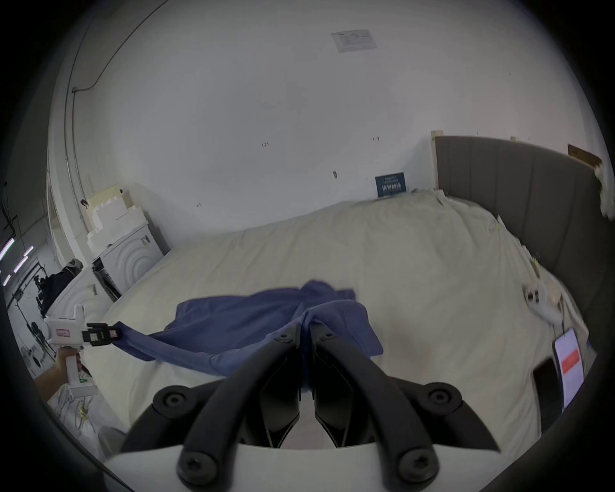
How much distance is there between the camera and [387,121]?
0.782 meters

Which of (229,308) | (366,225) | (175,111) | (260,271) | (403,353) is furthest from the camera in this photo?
(175,111)

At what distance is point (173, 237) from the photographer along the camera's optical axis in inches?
53.63

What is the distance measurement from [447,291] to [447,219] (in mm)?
350

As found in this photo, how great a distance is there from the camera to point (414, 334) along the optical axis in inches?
10.78

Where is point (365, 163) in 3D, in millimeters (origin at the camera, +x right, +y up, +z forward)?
(325, 464, 924)

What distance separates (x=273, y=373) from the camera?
2.42 inches

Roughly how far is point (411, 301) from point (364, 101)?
98.5 cm

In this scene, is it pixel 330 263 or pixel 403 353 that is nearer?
pixel 403 353

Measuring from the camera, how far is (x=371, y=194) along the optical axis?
100.6 cm

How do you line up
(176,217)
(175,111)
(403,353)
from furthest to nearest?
(176,217) > (175,111) > (403,353)

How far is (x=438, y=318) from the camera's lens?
27.6 cm

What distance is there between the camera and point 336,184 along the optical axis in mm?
1006

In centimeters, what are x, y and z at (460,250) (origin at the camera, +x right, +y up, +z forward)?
(41.5, -1.2, 38.3)

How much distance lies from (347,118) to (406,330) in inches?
39.06

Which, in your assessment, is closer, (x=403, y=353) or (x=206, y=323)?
(x=403, y=353)

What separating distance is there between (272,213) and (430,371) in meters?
1.111

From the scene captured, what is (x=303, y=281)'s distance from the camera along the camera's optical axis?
1.661 feet

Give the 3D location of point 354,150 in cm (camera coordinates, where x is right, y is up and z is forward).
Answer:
(25.5, 52.9, 89.5)

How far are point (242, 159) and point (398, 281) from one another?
1.045 metres

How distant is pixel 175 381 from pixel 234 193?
42.29 inches

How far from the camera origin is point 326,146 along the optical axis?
2.959 ft
